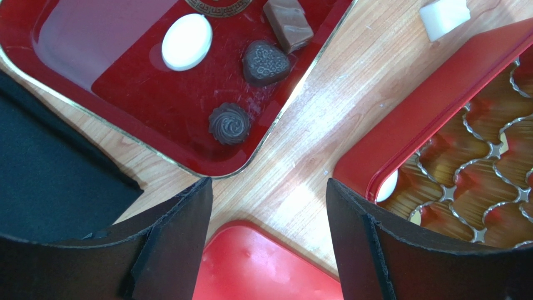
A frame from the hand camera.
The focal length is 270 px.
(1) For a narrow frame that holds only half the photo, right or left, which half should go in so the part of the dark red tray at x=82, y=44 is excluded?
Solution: Right
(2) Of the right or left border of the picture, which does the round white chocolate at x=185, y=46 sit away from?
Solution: Right
